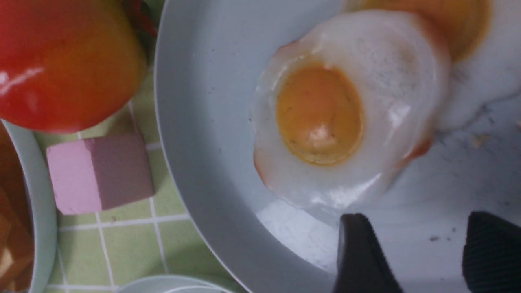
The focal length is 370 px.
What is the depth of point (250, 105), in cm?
16.7
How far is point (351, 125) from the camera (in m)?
0.14
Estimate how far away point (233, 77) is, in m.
0.17
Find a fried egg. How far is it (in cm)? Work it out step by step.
Position in the image: (350, 96)
Endpoints: (251, 105), (438, 112)
Size in pixels = √((438 − 251)² + (112 − 105)²) = 187 px
True size ≈ 7.3 cm
Depth = focal length × true size ÷ size in pixels = 370 × 7.3 ÷ 187 = 14.4 cm
